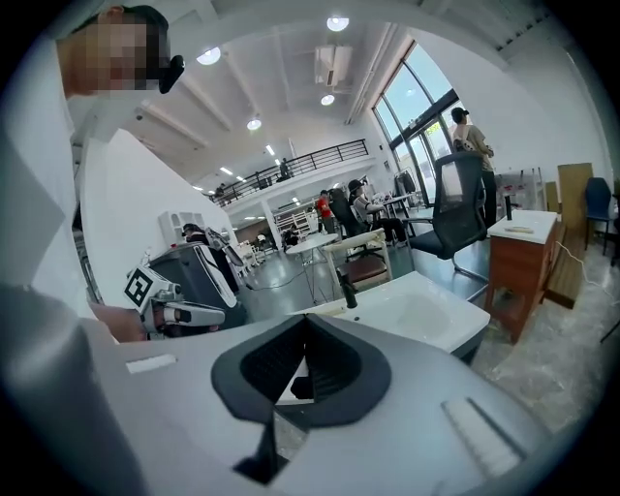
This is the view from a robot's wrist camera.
Which one is farther, camera-wise: the surface at (390, 139) or the surface at (239, 193)?
[A] the surface at (390, 139) [B] the surface at (239, 193)
=> B
please estimate depth for the surface at (190, 332)
[A] 0.43 m [B] 0.20 m
=> B
Find the depth of the surface at (372, 188).
[A] 20.28 m [B] 6.05 m [C] 11.08 m
=> B
How far is the surface at (183, 313) from me, looking through this camera?
[A] 0.18 m [B] 0.51 m [C] 0.84 m [D] 0.30 m
=> A
At what distance from the camera does the surface at (353, 142) appear?
[A] 11.29 m [B] 2.87 m [C] 5.69 m
=> C
What's the z-distance of the surface at (231, 197) from the camera?
[A] 3.70 m [B] 6.08 m
=> B
how far is it the surface at (372, 188) to the surface at (353, 142)
[A] 2.25 m [B] 1.04 m [C] 1.53 m
=> A
